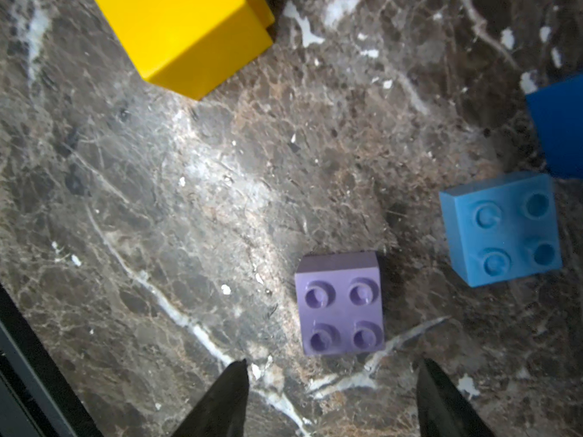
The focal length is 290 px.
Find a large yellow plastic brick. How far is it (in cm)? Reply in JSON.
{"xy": [180, 0], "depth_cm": 8.6}
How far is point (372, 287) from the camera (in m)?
0.104
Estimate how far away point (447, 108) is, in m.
0.114
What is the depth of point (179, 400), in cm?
14.4
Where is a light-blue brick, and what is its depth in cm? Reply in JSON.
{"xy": [499, 214], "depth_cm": 9.7}
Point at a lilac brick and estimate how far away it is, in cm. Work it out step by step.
Location: (338, 280)
Edge pixels: (298, 306), (381, 300)
Size in the image = √((381 - 298)² + (306 - 300)²) = 83 px
Actual size ≈ 3.1 cm
Depth = focal length · actual size / size in the image = 290 · 3.1 / 83 = 10.8 cm
